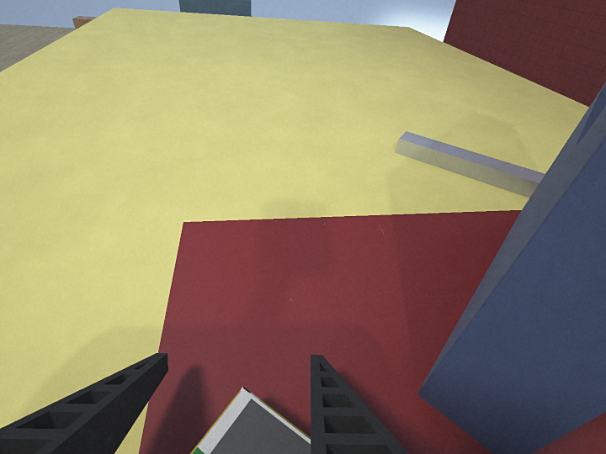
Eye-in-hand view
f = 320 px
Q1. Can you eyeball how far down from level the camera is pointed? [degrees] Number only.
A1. 40

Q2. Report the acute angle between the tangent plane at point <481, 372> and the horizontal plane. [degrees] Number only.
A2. 90

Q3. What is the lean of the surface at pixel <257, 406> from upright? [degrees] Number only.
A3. 89

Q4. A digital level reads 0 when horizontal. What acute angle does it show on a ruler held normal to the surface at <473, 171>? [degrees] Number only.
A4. 0

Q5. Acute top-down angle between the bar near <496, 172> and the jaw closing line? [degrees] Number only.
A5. 32

